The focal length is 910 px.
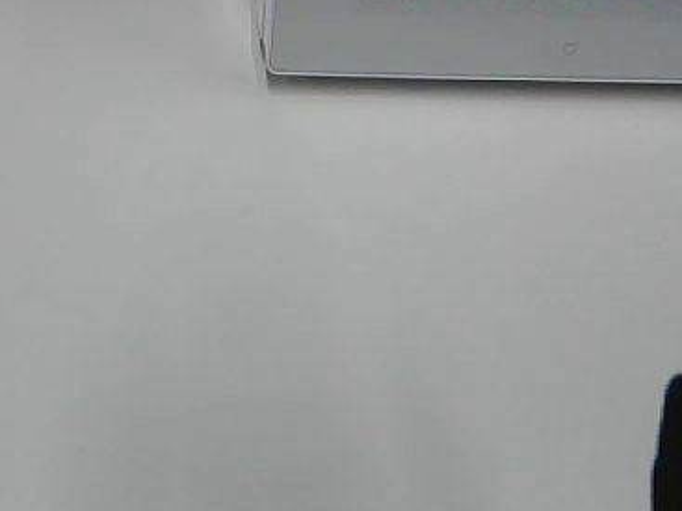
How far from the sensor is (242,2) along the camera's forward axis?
57.1 centimetres

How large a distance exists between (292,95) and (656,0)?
7.87 inches

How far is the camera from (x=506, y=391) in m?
0.418

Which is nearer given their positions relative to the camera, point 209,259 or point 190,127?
point 209,259

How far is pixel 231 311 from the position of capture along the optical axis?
43.0cm

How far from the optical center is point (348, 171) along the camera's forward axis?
19.26 inches

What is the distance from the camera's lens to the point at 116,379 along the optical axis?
40.1cm

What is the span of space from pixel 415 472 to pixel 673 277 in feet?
0.567

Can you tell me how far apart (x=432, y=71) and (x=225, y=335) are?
0.644 feet

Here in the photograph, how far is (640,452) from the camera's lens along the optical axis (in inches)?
15.99

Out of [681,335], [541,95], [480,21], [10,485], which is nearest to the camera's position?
[10,485]

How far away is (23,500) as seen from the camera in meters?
0.365

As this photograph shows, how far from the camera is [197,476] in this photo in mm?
379

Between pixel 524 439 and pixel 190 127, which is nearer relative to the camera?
pixel 524 439

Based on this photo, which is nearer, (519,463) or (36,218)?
(519,463)

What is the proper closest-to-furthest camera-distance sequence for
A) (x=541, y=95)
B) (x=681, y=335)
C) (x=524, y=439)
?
(x=524, y=439) → (x=681, y=335) → (x=541, y=95)

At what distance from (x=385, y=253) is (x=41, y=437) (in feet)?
0.599

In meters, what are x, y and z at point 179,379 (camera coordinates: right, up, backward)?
(-0.071, -0.055, -0.404)

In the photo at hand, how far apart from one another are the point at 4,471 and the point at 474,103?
31.9 centimetres

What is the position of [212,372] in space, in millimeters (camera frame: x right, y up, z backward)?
(-57, -52, -409)

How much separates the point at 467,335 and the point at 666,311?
0.326 ft

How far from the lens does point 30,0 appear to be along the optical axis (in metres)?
0.555

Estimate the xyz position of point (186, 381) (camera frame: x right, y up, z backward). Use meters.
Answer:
(-0.068, -0.056, -0.404)
